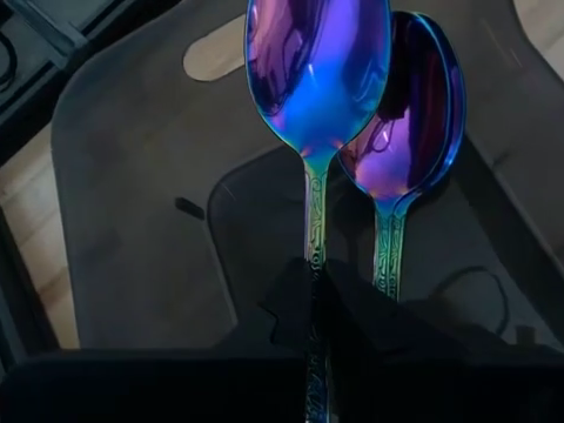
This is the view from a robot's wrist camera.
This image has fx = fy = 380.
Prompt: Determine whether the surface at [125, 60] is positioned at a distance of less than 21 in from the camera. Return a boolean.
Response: True

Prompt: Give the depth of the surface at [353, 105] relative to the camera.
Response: 4.2 in

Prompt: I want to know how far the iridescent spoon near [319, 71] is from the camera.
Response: 4.1 in

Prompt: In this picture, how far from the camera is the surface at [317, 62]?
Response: 4.1 in

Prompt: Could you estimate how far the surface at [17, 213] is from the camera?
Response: 8.9 in

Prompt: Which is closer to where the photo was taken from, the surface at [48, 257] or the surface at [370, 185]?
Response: The surface at [370, 185]

